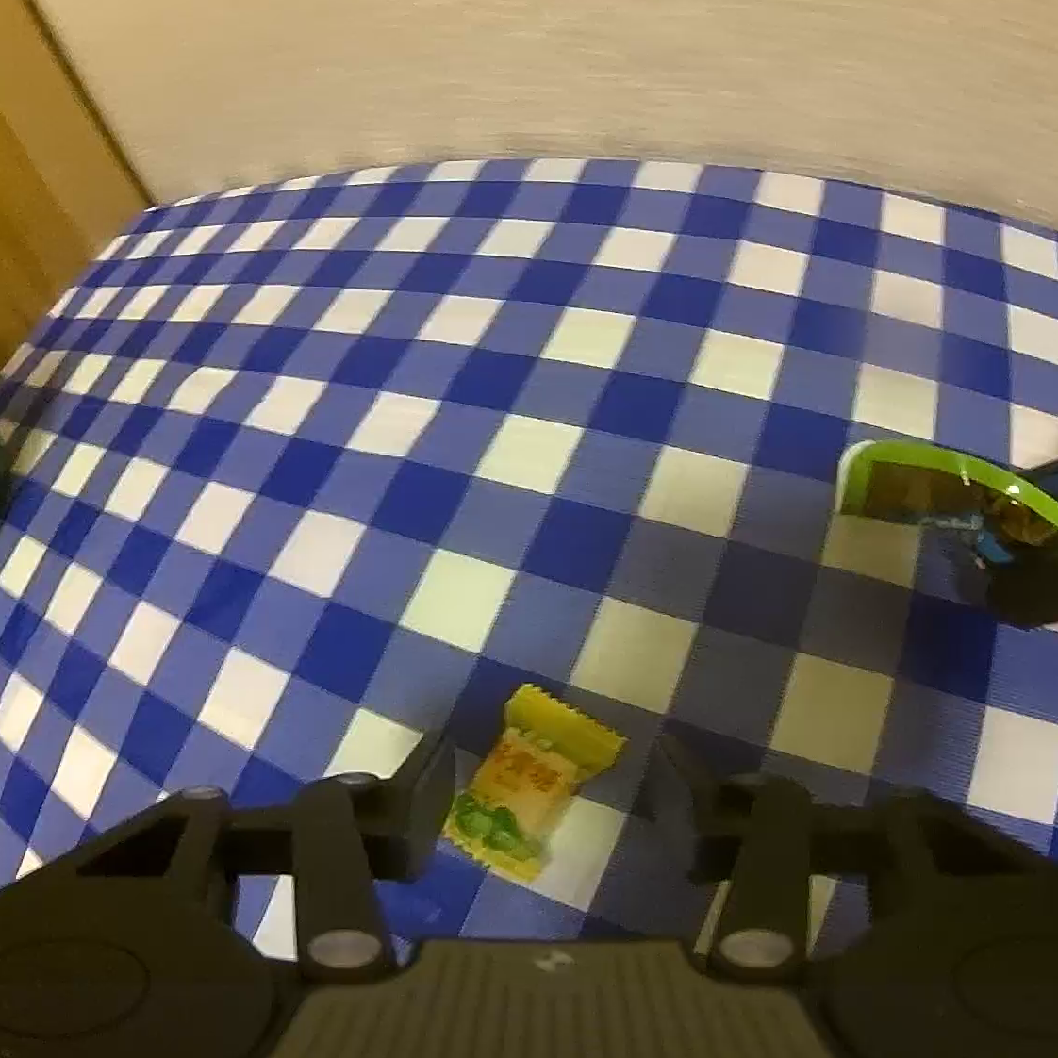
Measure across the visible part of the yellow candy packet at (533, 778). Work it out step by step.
Physical span ≈ 4.7 cm
Edge pixels: (483, 866), (575, 707)
Apparent span = √((575 − 483)² + (866 − 707)²) = 184 px
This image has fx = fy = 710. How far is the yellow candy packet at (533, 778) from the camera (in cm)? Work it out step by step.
Distance = focal length × physical span / apparent span = 710 × 4.7 / 184 = 18.1 cm
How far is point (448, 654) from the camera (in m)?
0.201
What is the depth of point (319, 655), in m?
0.209
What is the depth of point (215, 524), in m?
0.245
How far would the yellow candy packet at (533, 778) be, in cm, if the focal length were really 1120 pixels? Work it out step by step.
Distance = focal length × physical span / apparent span = 1120 × 4.7 / 184 = 28.6 cm
